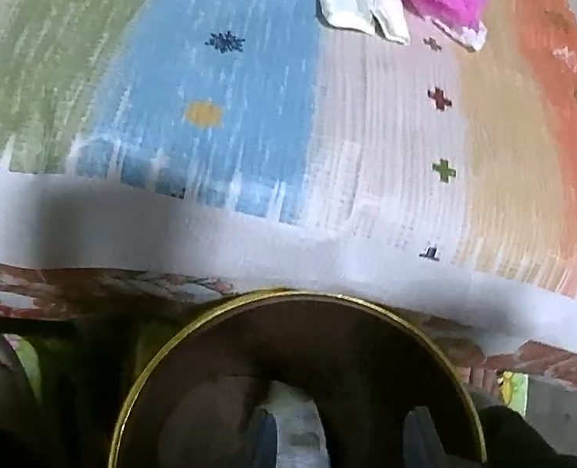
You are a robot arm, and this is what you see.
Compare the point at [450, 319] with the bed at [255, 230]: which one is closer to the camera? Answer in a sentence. The nearer to the camera, of the point at [450, 319] and the bed at [255, 230], is the bed at [255, 230].
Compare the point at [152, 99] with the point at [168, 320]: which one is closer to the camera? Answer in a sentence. The nearer to the camera, of the point at [152, 99] and the point at [168, 320], is the point at [152, 99].
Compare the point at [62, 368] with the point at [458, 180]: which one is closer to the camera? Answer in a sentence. The nearer to the camera, of the point at [62, 368] and the point at [458, 180], is the point at [458, 180].
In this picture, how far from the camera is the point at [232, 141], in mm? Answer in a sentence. In camera coordinates, the point at [232, 141] has a depth of 250 millimetres.
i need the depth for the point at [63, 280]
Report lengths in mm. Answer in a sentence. The camera sees the point at [63, 280] at a depth of 271 millimetres.
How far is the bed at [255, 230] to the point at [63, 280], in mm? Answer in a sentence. Measured in 3D, the distance from the bed at [255, 230] to the point at [63, 280] is 127 millimetres.
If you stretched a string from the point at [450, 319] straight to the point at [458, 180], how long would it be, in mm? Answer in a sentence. The vector from the point at [450, 319] to the point at [458, 180] has a length of 93 millimetres.
